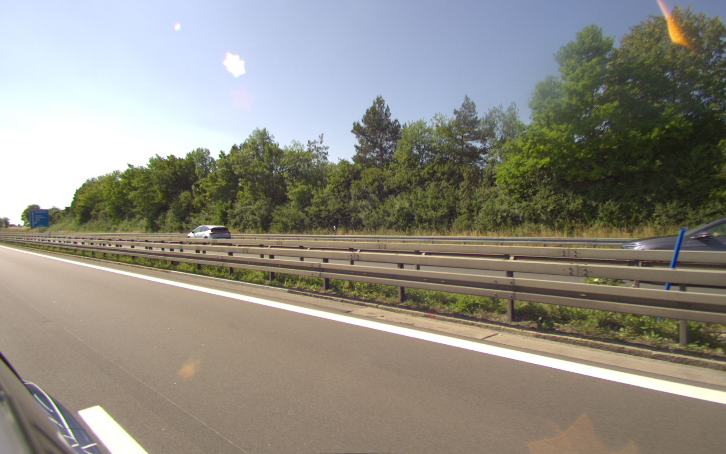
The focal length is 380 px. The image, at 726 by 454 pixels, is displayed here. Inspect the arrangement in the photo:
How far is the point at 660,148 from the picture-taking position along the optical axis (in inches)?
803

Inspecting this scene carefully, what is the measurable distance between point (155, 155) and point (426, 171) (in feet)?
188

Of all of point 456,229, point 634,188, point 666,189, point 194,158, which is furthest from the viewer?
point 194,158

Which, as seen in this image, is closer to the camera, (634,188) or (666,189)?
(666,189)

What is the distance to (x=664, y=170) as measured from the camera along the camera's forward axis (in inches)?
794

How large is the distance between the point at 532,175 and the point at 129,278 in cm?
2192

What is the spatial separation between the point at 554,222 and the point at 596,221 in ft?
6.94

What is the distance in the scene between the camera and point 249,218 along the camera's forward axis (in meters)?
42.4

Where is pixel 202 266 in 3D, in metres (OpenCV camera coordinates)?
(-5.06, 1.29, 12.35)

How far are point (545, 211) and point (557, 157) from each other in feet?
14.1

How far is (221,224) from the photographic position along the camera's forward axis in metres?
47.1

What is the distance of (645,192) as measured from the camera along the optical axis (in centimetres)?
1984

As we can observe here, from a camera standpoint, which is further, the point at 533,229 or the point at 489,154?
the point at 489,154

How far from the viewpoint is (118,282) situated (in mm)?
10896

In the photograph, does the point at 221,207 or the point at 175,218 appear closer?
the point at 221,207

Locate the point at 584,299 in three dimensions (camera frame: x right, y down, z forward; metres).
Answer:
(2.89, 0.91, 4.80)

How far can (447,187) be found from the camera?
28.9 meters

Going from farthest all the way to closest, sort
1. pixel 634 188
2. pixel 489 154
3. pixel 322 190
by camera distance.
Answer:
pixel 322 190
pixel 489 154
pixel 634 188

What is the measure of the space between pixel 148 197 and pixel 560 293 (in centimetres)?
7571

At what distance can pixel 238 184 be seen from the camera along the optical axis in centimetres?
4365

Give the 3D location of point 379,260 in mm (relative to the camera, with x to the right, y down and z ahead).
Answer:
(428, 653, 7204)

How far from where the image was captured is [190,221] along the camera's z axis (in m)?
53.8

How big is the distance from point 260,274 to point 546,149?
21930mm
